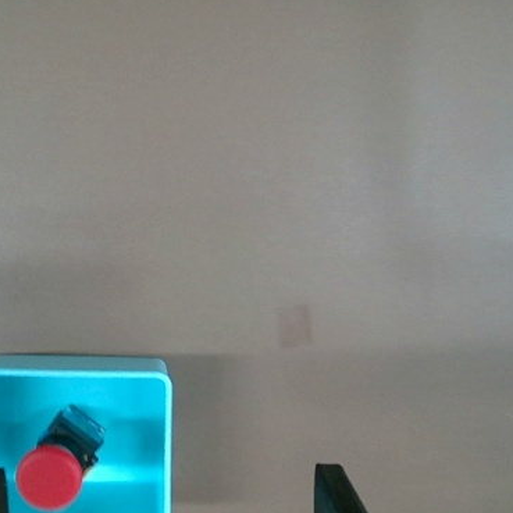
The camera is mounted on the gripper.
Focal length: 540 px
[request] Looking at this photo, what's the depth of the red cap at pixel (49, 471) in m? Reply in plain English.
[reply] Estimated at 0.31 m.
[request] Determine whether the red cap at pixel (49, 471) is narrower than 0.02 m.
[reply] nope
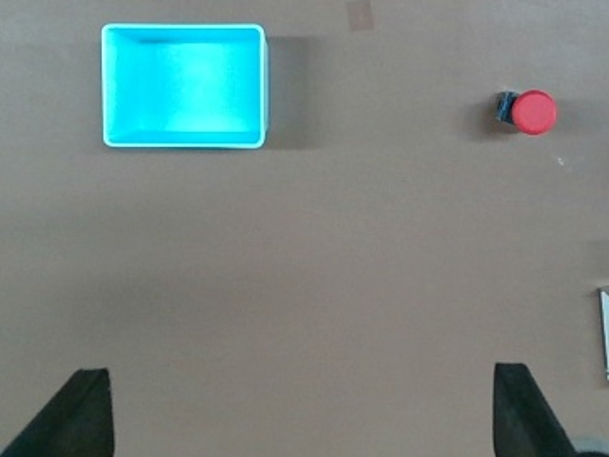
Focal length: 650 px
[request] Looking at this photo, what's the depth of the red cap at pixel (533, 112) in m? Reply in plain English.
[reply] Estimated at 0.55 m.
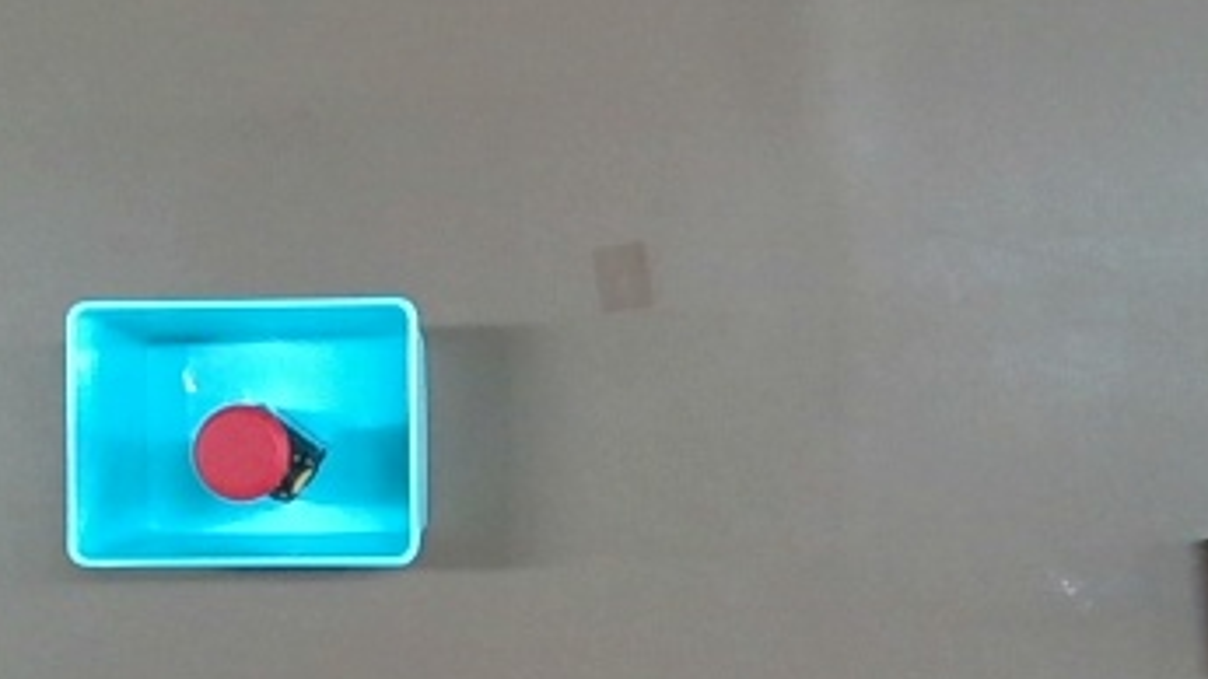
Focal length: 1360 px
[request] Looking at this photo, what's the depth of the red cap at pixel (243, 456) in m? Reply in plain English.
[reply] Estimated at 0.54 m.
